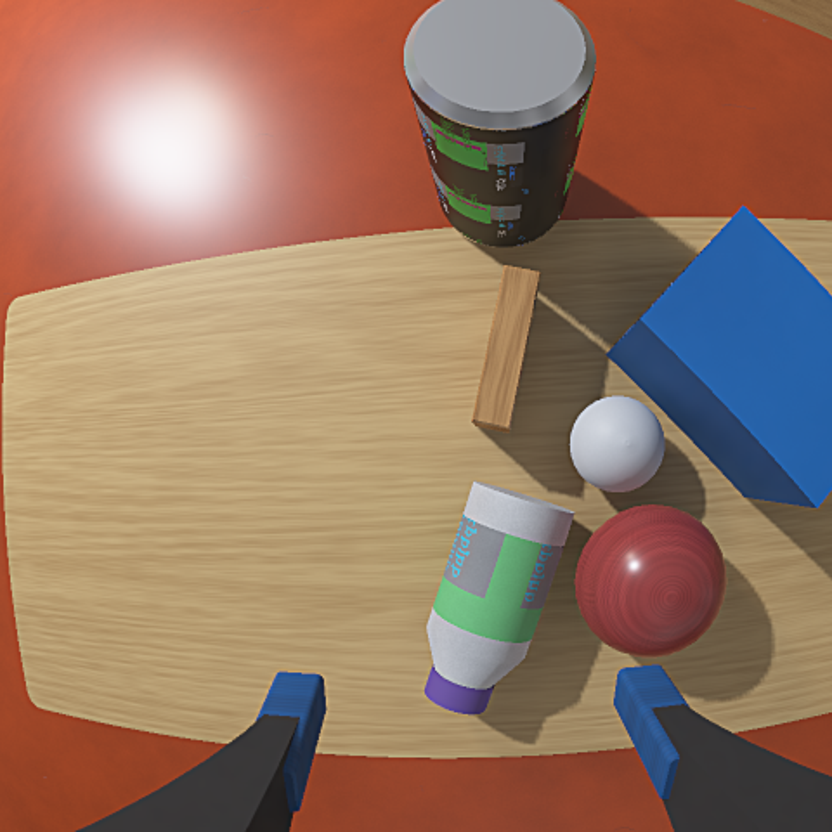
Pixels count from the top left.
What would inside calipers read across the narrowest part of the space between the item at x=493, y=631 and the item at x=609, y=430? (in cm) 1.5cm
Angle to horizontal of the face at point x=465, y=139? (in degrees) 90°
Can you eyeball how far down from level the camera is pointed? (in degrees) 81°
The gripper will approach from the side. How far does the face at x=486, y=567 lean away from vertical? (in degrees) 72°
